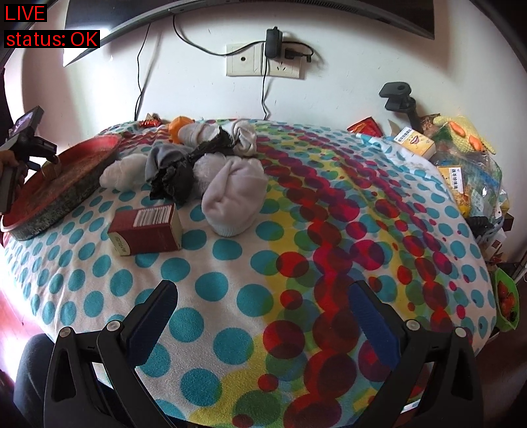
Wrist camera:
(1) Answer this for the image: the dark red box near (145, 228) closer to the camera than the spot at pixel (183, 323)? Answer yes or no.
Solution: No
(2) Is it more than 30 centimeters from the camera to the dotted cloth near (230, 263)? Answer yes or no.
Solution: No
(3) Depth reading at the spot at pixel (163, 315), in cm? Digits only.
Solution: 9
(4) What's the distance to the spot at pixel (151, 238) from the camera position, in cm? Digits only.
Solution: 15
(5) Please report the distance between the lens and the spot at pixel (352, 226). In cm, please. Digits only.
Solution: 19
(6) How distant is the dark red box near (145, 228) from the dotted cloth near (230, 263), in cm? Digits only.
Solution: 7
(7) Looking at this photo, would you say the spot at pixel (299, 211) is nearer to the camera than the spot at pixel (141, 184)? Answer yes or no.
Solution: Yes
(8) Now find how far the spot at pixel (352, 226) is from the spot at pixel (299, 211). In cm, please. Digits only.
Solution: 6
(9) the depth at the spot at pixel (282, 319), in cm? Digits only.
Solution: 12
